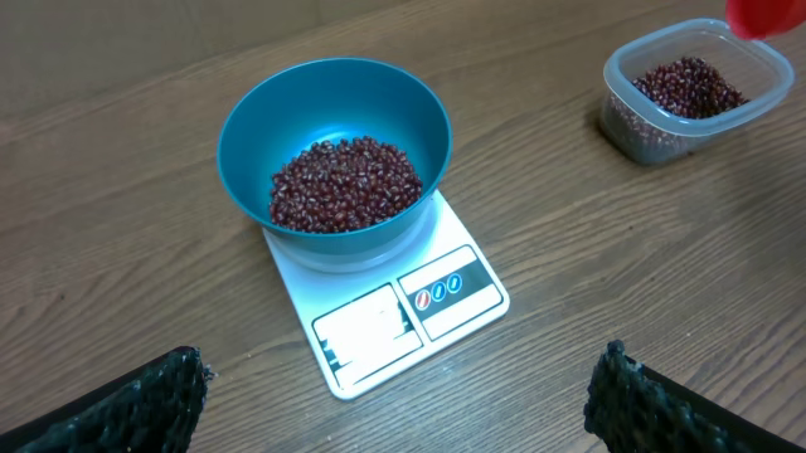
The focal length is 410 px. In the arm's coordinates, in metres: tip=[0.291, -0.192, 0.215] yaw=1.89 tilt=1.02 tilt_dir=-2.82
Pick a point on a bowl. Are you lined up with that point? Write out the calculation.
Bowl: at (252, 144)
Going straight down, the gripper lands at: (401, 447)
Gap right in the image: about -0.122 m
Gap up in the image: about 0.207 m
Image right, in the arm's axes = (cos(yaw), sin(yaw)) = (cos(1.89), sin(1.89)) = (-0.314, 0.949)
Image up, in the arm's axes = (-sin(yaw), cos(yaw)) = (-0.949, -0.314)
Move = gap right * image right + gap up * image up = -0.122 * (-0.314, 0.949) + 0.207 * (-0.949, -0.314) = (-0.158, -0.181) m
Goal = tip + move = (0.291, -0.192) + (-0.158, -0.181) = (0.133, -0.373) m
Distance to move = sqrt((-0.158)^2 + (-0.181)^2) = 0.240 m
Lined up (within 0.02 m)? 0.240 >= 0.02, so no
